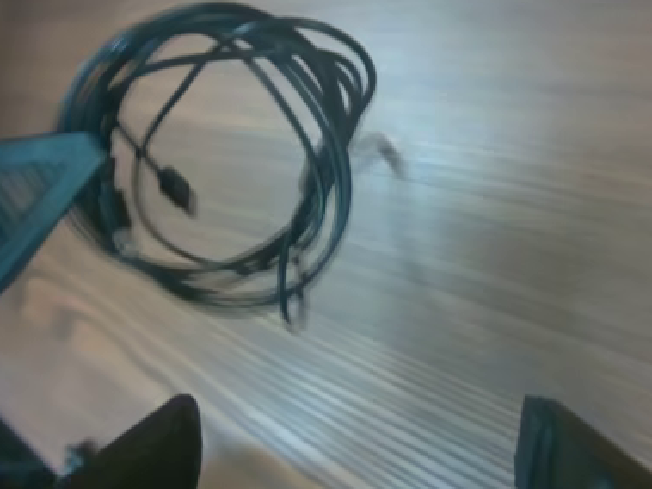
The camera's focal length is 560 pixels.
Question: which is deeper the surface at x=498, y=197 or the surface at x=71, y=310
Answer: surface at x=71, y=310

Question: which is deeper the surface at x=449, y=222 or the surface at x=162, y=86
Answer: surface at x=162, y=86

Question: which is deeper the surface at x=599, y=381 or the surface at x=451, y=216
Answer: surface at x=451, y=216

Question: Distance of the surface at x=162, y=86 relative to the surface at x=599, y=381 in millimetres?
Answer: 471

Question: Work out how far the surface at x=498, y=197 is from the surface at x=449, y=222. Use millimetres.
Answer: 36

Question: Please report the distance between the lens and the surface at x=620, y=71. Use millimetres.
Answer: 288

